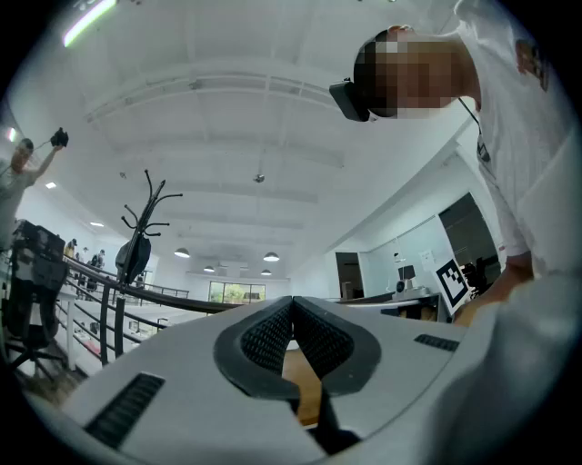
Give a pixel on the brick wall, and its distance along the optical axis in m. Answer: Brick wall not found
Give the pixel coordinates of the white ceiling. Answer: column 255, row 108
